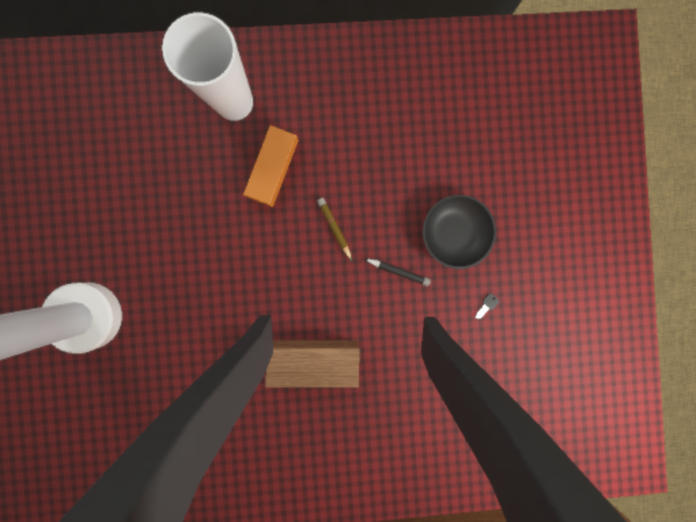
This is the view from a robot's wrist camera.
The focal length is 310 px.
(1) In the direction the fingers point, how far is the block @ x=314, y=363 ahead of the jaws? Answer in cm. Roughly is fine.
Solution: 20 cm
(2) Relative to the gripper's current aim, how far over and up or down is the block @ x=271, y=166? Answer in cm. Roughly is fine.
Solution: 10 cm to the left / 7 cm up
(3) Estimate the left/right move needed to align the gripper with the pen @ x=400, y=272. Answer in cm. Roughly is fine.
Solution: 7 cm to the right
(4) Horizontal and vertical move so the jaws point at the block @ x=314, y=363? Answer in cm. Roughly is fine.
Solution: 4 cm to the left / 16 cm down
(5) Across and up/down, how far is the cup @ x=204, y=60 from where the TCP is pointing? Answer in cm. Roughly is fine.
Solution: 17 cm to the left / 19 cm up
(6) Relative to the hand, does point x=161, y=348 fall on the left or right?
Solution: left
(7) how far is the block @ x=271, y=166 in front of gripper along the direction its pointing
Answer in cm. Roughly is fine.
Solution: 29 cm
